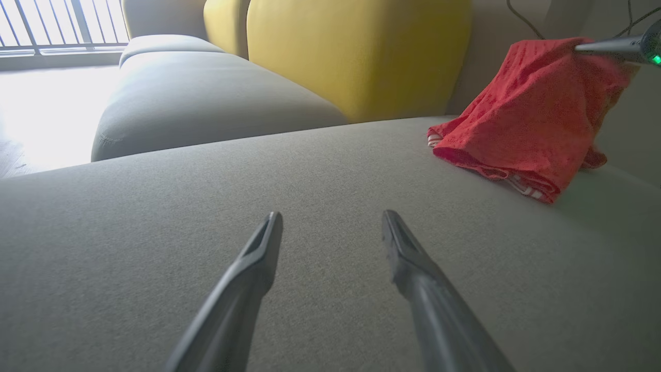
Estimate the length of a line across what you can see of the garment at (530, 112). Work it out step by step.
True span ≈ 18.6 cm
Opposite edges: (503, 179), (561, 40)
Span in pixels = √((561 − 503)² + (179 − 40)²) = 151 px
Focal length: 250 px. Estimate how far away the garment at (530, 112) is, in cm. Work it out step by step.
Distance from the camera = focal length × true span / span in pixels = 250 × 18.6 / 151 = 30.8 cm
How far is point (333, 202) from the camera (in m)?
0.241
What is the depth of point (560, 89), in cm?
28.4
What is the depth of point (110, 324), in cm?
13.5
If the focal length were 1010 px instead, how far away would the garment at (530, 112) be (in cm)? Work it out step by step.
Distance from the camera = focal length × true span / span in pixels = 1010 × 18.6 / 151 = 124.4 cm
